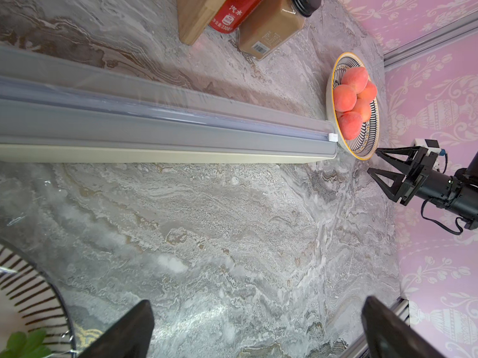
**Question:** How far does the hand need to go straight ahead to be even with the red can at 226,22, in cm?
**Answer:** About 24.2 centimetres.

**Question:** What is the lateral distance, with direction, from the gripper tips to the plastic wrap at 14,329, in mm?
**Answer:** About 158 millimetres left.

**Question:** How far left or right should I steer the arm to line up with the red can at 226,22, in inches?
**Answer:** I'd say 1.5 inches left.

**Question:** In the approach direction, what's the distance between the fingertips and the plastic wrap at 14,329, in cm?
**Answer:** Roughly 2.2 centimetres.

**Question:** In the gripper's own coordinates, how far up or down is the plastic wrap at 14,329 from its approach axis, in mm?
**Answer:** Move the gripper 51 millimetres down.

